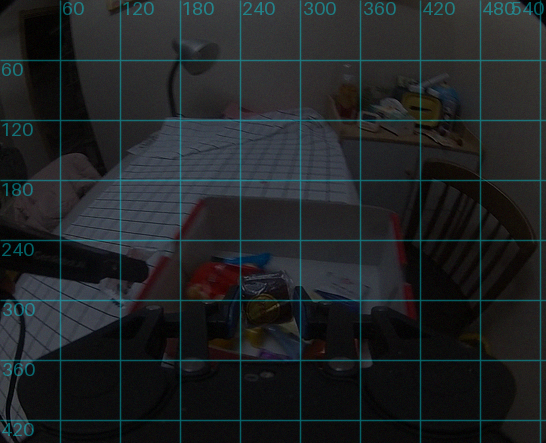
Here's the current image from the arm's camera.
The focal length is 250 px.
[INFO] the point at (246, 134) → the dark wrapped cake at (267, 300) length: 80.6 centimeters.
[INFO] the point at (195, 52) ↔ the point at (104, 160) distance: 96.7 centimeters.
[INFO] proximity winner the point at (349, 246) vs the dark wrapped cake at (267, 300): The dark wrapped cake at (267, 300).
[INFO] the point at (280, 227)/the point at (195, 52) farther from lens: The point at (195, 52).
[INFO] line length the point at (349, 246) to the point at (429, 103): 81.8 centimeters.
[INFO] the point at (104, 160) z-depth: 124.2 centimeters.
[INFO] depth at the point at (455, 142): 72.2 centimeters.
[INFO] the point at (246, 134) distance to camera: 84.1 centimeters.
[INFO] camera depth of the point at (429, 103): 74.5 centimeters.
